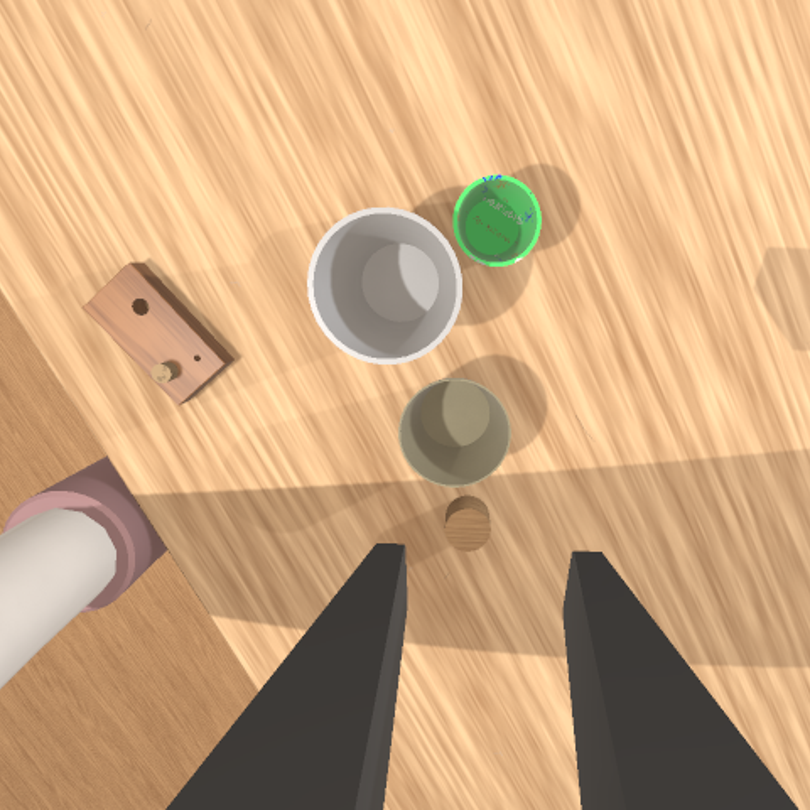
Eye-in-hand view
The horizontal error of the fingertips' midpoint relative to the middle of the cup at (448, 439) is 4.2 centimeters.
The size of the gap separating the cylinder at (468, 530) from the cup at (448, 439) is 3.1 centimeters.
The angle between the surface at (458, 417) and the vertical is 90°.
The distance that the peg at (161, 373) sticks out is 1.0 centimeters.
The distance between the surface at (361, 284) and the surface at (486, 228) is 8.7 centimeters.
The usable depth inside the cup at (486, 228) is 5.4 centimeters.
